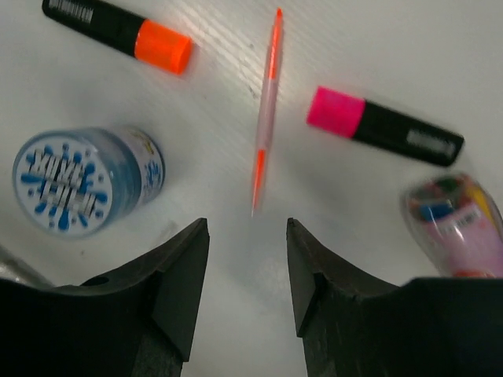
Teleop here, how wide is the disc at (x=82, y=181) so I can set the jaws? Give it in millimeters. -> 61
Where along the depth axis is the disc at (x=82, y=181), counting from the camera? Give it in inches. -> 6.7
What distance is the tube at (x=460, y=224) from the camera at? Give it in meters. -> 0.181
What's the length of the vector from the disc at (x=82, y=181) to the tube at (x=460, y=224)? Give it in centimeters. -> 21.9
